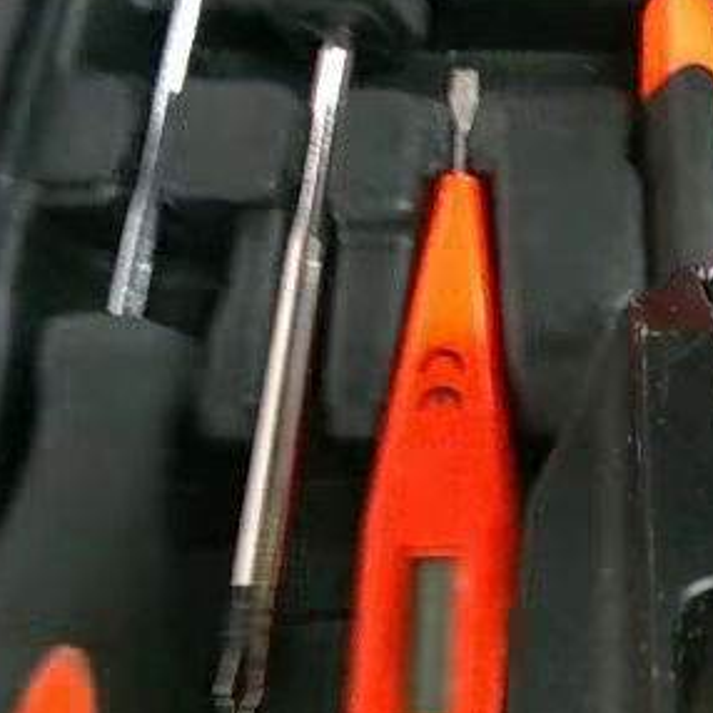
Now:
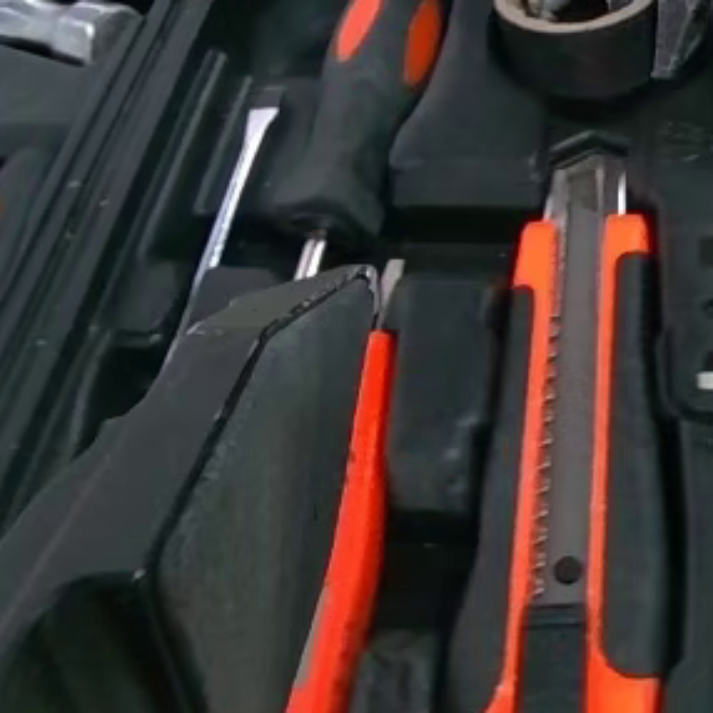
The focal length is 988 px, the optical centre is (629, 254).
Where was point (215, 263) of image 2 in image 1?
[182, 78]
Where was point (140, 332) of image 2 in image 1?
[80, 183]
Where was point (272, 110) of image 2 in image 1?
out of view
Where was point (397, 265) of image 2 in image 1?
[469, 79]
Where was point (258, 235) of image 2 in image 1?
[234, 38]
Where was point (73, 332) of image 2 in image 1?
out of view
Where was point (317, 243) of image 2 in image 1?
[338, 47]
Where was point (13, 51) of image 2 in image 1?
out of view
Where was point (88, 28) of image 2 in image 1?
out of view
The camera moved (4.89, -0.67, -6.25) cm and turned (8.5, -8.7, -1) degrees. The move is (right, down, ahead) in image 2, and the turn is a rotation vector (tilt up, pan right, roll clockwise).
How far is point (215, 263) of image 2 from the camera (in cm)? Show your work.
Match in image 1: (182, 78)
Lens distortion: small
Without the rotation = (182, 78) rotated by (-8.5, 8.7, 1) degrees = (359, 226)
Shift in x = 359 - 215 = 144 px
Pixels from centre = 359 - 629 = -270 px
Depth = (focal length * move right - pixels from centre * move ahead) / shift = (988 * 4.89 - (-270) * (-6.25)) / 144 = (4831.32 - 1687.5) / 144 = 3143.82 / 144 = 21.8 cm
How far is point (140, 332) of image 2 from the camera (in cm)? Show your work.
Match in image 1: (80, 183)
Lens distortion: too large to triangulate
Depth by eye: about 20.0 cm
